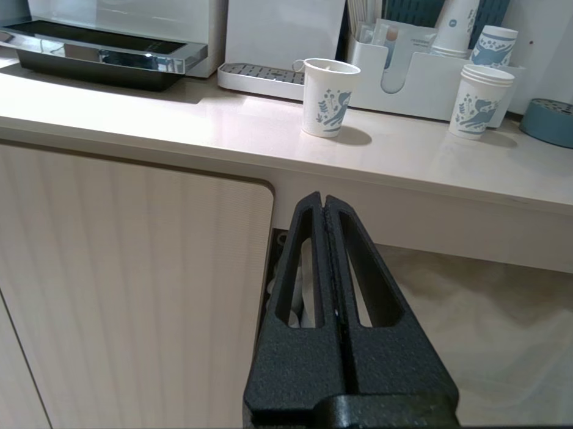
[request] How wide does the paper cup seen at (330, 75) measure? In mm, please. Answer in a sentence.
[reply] To fit around the paper cup seen at (330, 75), the fingers should spread 59 millimeters.
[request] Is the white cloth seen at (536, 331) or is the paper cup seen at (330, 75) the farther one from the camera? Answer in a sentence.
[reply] Of the white cloth seen at (536, 331) and the paper cup seen at (330, 75), the more distant from the viewpoint is the white cloth.
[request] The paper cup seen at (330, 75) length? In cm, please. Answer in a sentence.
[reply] At full length, the paper cup seen at (330, 75) measures close to 10.4 centimeters.
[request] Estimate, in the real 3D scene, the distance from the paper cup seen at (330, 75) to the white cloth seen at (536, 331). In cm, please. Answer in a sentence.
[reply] The distance of the paper cup seen at (330, 75) from the white cloth seen at (536, 331) is about 61.8 centimeters.
